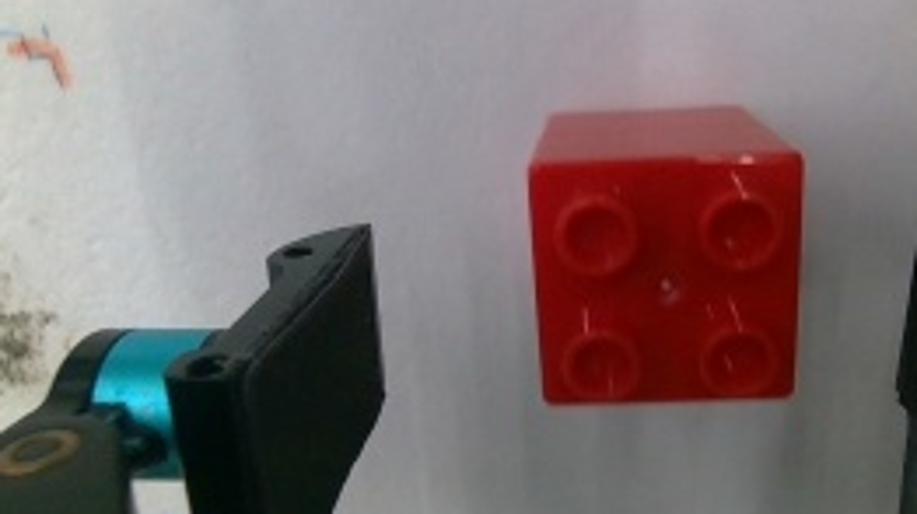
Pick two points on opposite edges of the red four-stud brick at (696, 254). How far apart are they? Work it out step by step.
Real span ≈ 3.3 cm
Endpoints: (535, 260), (800, 251)
Span in pixels = √((800 − 535)² + (260 − 251)²) = 265 px
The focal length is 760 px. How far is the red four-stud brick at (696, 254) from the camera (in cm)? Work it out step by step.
Depth = focal length × real span / span in pixels = 760 × 3.3 / 265 = 9.5 cm
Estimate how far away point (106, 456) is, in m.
0.06
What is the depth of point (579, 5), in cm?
12.0
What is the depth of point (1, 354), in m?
0.15
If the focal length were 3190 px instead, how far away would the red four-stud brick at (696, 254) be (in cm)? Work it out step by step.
Depth = focal length × real span / span in pixels = 3190 × 3.3 / 265 = 39.7 cm
